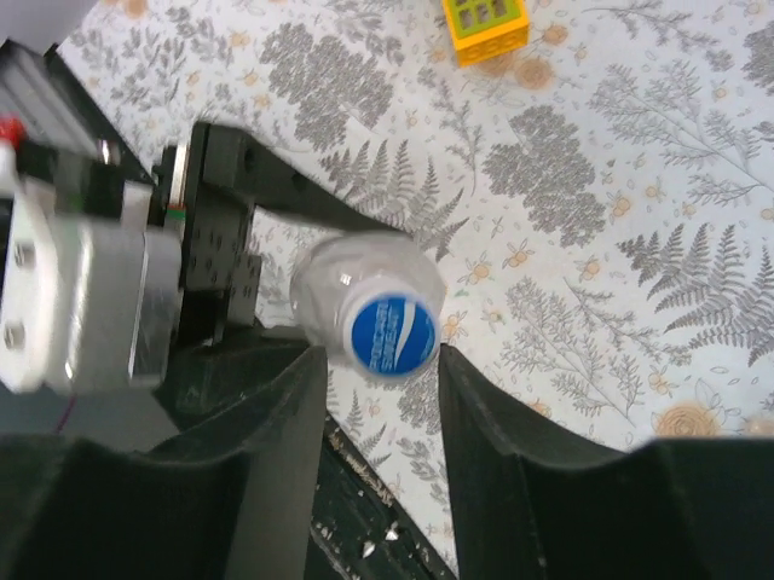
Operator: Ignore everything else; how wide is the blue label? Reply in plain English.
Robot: From the image, the width of the blue label is estimated at 0.024 metres.
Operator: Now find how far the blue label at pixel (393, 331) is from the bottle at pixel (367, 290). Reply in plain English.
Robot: Measured in 3D, the distance from the bottle at pixel (367, 290) to the blue label at pixel (393, 331) is 0.015 metres.
